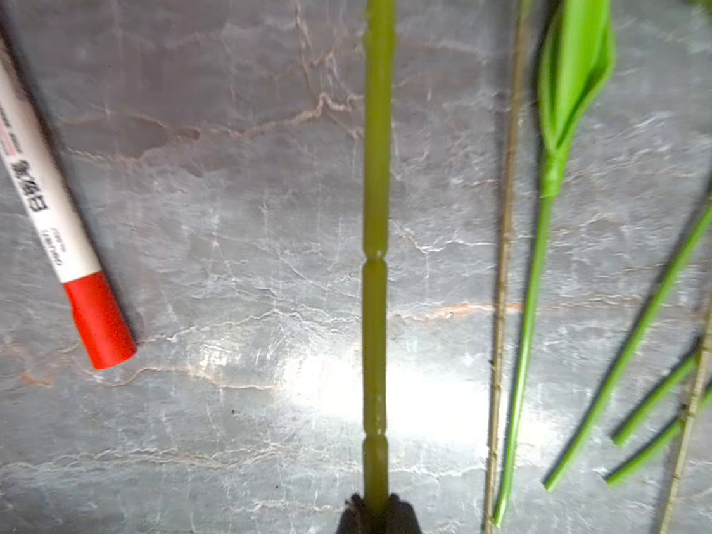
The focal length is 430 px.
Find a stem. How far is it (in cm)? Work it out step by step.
Pixel: (545, 200)
Edge pixels: (499, 526), (547, 196)
Span in the image = sqrt((547 - 499)^2 + (526 - 196)^2) = 333 px
Actual span ≈ 16.5 cm
Distance from the camera = focal length * actual span / span in the image = 430 * 16.5 / 333 = 21.3 cm
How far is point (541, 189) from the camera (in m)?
0.193
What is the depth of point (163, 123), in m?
0.180
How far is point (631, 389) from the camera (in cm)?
22.4
